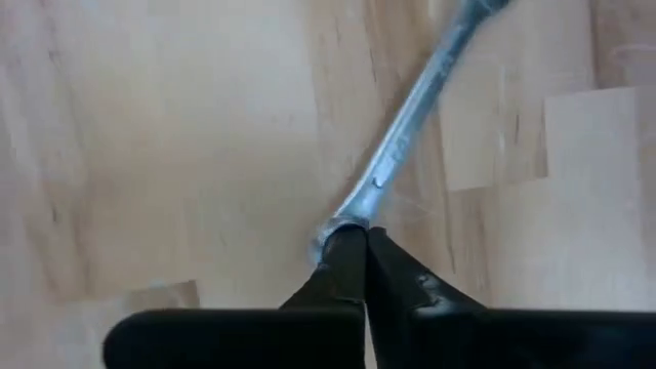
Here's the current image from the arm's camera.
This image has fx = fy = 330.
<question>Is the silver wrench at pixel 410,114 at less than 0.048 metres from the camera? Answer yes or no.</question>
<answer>No</answer>
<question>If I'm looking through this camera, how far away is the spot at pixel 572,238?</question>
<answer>0.125 metres</answer>
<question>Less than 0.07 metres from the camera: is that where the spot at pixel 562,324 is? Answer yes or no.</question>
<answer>Yes</answer>
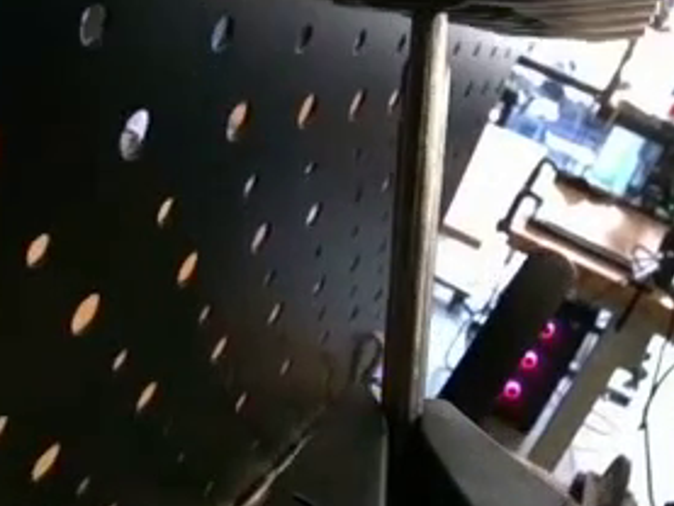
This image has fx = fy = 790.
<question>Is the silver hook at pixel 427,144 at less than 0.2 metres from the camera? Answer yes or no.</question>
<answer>Yes</answer>
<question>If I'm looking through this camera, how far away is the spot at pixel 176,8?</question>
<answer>0.097 metres</answer>
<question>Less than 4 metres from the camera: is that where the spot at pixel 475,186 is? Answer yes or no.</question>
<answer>Yes</answer>
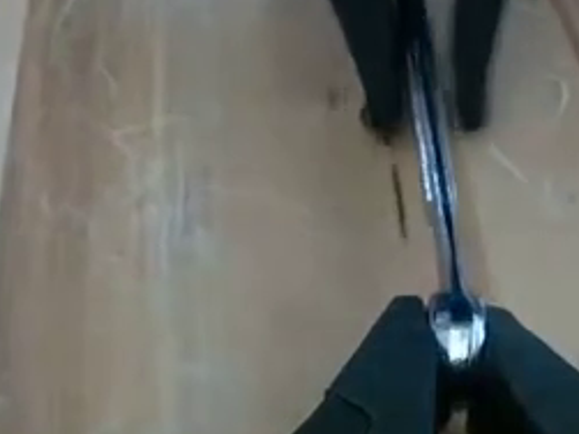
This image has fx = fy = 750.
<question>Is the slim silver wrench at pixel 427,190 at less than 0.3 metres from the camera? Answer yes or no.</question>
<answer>Yes</answer>
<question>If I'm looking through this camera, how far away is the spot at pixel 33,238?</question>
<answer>0.144 metres</answer>
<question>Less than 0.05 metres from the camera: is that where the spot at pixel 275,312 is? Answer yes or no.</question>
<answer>No</answer>
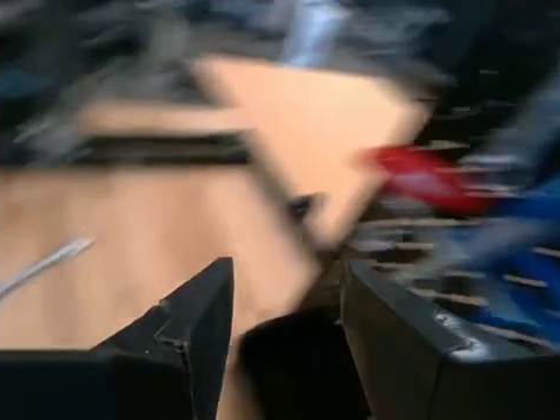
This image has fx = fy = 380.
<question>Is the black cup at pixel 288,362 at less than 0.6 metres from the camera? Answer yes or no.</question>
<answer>Yes</answer>
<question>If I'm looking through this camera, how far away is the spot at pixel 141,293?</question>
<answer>0.415 metres</answer>
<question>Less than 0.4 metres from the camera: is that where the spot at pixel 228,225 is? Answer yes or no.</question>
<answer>No</answer>
